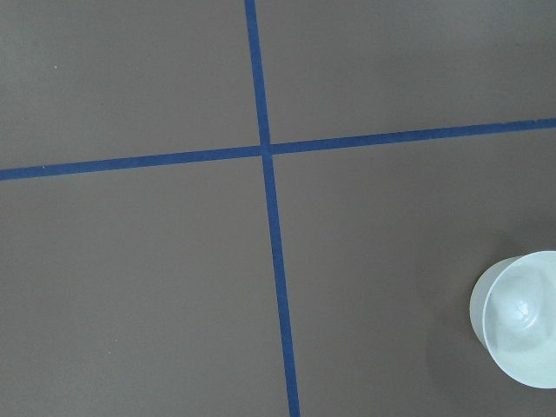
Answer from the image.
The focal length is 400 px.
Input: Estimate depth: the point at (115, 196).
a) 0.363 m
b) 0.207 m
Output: a
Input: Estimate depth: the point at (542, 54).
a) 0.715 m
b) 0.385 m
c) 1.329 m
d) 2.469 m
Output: b
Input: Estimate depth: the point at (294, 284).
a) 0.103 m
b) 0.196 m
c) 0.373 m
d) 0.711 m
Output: c
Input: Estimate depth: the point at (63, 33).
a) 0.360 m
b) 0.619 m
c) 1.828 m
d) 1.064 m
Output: a
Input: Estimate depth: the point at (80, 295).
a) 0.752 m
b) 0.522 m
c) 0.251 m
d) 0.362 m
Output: d
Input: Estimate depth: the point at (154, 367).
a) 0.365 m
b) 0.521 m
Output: a
